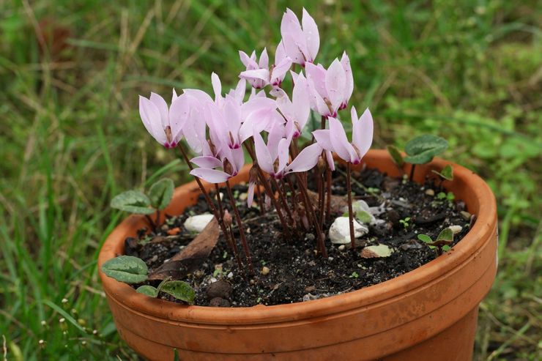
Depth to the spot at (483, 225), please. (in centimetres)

55.4

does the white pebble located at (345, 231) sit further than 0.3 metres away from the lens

Yes.

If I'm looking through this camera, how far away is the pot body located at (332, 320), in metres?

0.507

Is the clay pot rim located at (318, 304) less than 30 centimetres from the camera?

No.

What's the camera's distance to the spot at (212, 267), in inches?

23.3

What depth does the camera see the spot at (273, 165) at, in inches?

20.8

